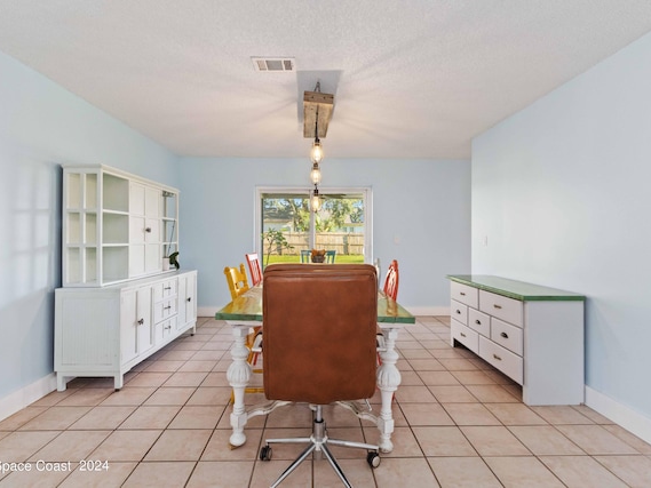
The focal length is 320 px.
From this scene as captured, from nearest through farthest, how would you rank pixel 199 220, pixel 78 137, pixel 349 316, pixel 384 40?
pixel 349 316 < pixel 384 40 < pixel 78 137 < pixel 199 220

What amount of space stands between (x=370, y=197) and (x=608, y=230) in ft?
10.5

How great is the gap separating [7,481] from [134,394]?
938mm

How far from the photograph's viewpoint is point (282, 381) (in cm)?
145

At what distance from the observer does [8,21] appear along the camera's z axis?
1815 millimetres

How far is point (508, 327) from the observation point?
8.66 feet

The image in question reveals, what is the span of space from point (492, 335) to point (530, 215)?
3.86ft

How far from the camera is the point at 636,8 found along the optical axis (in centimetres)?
182

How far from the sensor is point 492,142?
12.3ft

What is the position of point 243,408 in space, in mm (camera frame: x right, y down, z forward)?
(-491, 976, 1904)

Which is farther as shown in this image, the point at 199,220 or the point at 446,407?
the point at 199,220

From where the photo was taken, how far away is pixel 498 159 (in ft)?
11.9

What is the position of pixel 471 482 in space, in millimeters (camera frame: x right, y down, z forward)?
(721, 1184, 1636)

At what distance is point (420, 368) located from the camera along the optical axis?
311 cm

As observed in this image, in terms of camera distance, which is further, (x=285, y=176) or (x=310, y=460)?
(x=285, y=176)

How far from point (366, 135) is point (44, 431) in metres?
3.89

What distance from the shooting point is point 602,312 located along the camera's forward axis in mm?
2356

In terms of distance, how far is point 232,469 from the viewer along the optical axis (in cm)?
169

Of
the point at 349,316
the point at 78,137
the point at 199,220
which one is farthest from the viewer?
the point at 199,220

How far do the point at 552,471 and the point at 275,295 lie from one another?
5.67ft

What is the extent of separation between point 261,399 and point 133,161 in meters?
3.01

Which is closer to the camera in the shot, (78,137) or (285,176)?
(78,137)

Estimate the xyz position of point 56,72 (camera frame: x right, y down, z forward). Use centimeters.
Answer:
(-205, -131, 239)
